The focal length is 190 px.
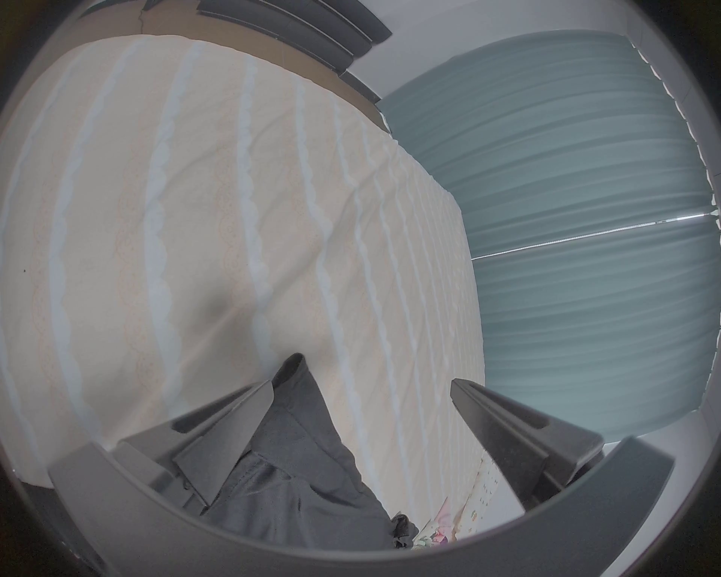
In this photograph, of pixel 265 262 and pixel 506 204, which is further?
pixel 506 204

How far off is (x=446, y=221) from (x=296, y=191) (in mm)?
636

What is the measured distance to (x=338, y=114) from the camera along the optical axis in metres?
0.261

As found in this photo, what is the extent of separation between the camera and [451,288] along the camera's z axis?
55.0 centimetres

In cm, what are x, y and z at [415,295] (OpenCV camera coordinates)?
(10.4, 1.2, 35.3)

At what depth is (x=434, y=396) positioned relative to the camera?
14.74 inches

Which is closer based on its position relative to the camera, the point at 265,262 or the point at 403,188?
the point at 265,262

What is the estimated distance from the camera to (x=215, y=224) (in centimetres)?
12.6

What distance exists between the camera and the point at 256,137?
156 millimetres

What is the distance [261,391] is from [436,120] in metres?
1.891

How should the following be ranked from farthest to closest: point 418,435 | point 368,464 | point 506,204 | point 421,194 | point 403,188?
point 506,204, point 421,194, point 403,188, point 418,435, point 368,464

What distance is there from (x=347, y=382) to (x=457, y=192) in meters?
1.500

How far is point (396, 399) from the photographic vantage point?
266mm

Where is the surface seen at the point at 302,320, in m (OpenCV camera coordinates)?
(-0.052, 0.029, 0.173)

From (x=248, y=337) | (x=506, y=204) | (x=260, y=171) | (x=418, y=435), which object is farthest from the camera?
(x=506, y=204)

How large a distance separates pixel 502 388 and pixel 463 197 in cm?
148.9

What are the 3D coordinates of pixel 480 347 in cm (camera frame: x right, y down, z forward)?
(63.7, 31.1, 90.7)

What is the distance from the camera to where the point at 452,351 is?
494 millimetres

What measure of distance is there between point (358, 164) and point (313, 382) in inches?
12.20

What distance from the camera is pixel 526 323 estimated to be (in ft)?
3.504

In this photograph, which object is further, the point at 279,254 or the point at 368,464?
the point at 368,464

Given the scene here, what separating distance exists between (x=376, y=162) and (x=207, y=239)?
319 millimetres

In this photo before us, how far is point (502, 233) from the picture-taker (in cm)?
109.0
